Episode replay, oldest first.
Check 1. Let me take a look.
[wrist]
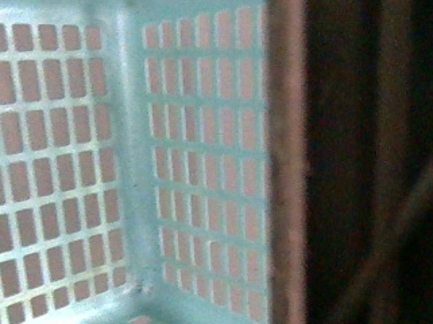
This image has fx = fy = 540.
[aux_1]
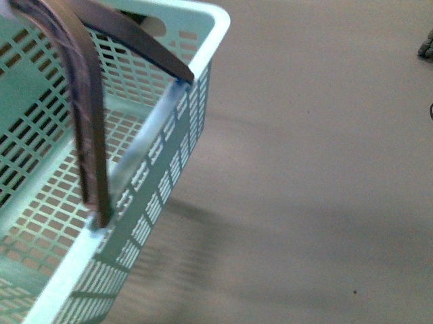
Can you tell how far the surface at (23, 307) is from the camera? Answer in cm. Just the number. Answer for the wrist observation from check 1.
33.0
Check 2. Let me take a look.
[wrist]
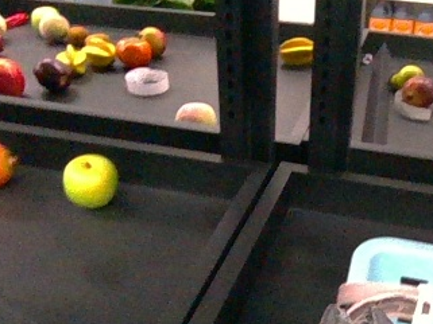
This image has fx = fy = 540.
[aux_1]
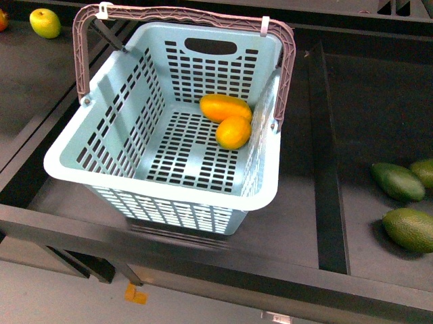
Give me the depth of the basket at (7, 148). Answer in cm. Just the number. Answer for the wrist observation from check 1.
31.3
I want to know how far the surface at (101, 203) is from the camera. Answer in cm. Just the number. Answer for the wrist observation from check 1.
35.0
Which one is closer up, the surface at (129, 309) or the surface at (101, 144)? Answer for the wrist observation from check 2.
surface at (129, 309)
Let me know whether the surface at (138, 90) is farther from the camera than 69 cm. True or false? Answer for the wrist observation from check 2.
True
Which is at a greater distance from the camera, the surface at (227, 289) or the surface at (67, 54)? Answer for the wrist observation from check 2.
surface at (67, 54)
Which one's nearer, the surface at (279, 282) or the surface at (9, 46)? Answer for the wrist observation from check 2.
surface at (279, 282)
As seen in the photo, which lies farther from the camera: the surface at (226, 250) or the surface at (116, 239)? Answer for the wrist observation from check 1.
surface at (116, 239)
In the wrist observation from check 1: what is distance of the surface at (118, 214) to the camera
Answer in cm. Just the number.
35.7
